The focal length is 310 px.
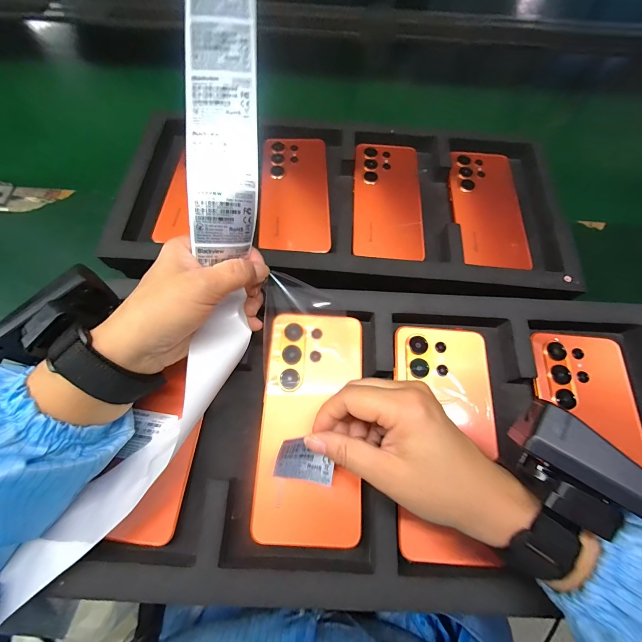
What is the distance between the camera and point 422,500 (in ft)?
0.56

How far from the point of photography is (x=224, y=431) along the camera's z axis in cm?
24.7

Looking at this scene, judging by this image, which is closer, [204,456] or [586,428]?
[586,428]

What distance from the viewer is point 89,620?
0.38 metres

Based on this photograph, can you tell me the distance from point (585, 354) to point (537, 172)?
22.7cm

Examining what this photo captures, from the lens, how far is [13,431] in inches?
6.68

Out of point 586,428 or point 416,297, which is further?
point 416,297

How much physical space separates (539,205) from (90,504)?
503mm

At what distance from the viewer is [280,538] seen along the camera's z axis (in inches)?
8.60

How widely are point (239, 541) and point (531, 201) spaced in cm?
45.4

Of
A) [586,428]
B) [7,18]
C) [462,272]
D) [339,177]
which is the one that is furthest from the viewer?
[7,18]

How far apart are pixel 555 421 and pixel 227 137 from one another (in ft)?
0.83

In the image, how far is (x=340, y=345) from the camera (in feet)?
0.87

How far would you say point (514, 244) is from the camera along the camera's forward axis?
1.108 ft

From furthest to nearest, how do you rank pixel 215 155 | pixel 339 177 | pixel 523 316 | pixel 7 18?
pixel 7 18 → pixel 339 177 → pixel 523 316 → pixel 215 155

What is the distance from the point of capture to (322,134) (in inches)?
15.46

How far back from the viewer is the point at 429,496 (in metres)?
0.17

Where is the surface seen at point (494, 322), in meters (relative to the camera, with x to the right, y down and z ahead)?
(0.151, 0.002, 0.273)

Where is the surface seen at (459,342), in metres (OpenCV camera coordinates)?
(0.119, 0.019, 0.267)

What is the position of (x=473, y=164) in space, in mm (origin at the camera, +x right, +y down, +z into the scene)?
(187, -192, 383)

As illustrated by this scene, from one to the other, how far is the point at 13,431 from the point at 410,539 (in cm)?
25.1

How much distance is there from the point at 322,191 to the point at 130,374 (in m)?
0.28

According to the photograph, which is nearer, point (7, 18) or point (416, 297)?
point (416, 297)
